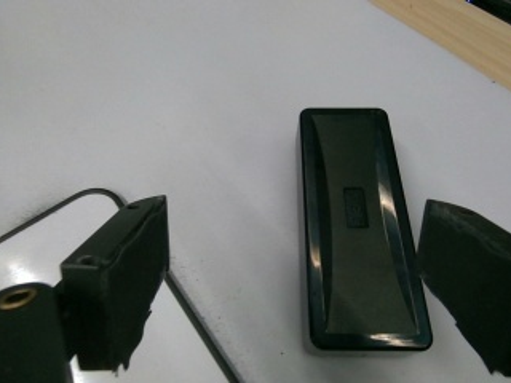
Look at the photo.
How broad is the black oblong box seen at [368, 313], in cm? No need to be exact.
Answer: 5 centimetres
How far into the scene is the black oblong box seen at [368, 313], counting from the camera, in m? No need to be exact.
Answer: 0.14 metres
